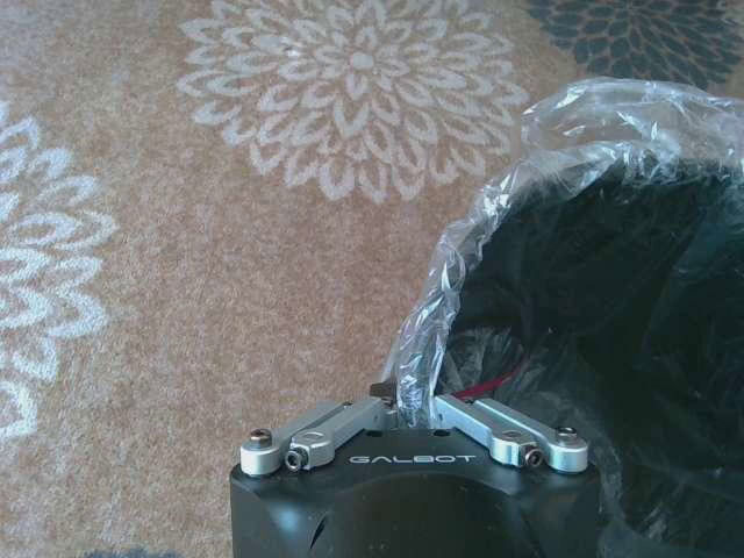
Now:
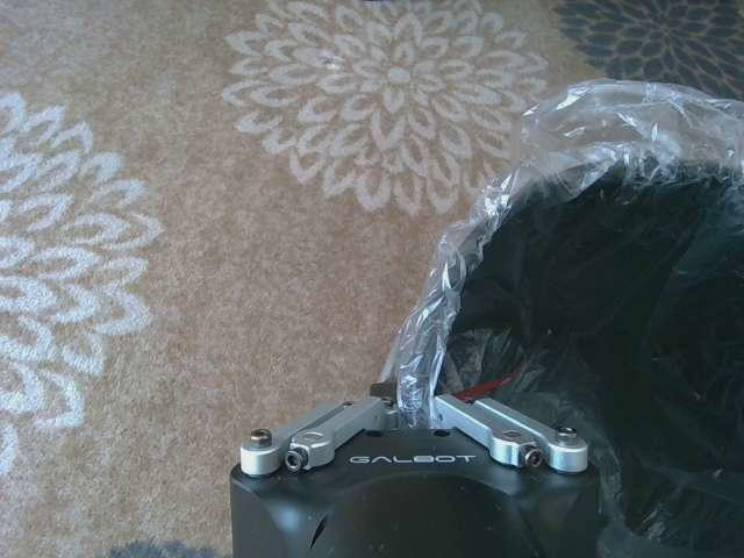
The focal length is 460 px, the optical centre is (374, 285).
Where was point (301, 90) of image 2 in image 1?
[260, 78]
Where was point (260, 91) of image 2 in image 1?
[218, 80]
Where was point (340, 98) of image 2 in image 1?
[301, 85]
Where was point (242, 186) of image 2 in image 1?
[200, 179]
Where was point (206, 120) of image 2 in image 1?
[161, 112]
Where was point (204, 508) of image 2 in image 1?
[167, 512]
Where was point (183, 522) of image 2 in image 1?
[145, 528]
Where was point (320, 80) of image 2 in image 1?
[280, 68]
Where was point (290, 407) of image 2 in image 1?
[254, 405]
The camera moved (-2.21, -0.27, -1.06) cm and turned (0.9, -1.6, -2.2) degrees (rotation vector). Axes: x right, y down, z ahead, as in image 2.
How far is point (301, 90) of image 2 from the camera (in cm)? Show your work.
In image 1: (260, 78)
Lens distortion: small
Corrected for the turn = (260, 78) rotated by (-0.9, 1.6, 2.2) degrees = (282, 84)
Parallax in x = 282 - 301 = -19 px
Pixels from centre = 282 - 374 = -92 px
Depth = (focal length * move right - pixels from centre * move ahead) / parallax = (460 * (-2.21) - (-92) * (-1.06)) / (-19) = (-1016.6 - 97.52) / (-19) = -1114.12 / (-19) = 58.6 cm
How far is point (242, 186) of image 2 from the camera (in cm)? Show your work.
In image 1: (200, 179)
Lens distortion: small
Corrected for the turn = (200, 179) rotated by (-0.9, 1.6, 2.2) degrees = (219, 181)
Parallax in x = 219 - 242 = -23 px
Pixels from centre = 219 - 374 = -155 px
Depth = (focal length * move right - pixels from centre * move ahead) / parallax = (460 * (-2.21) - (-155) * (-1.06)) / (-23) = (-1016.6 - 164.3) / (-23) = -1180.9 / (-23) = 51.3 cm
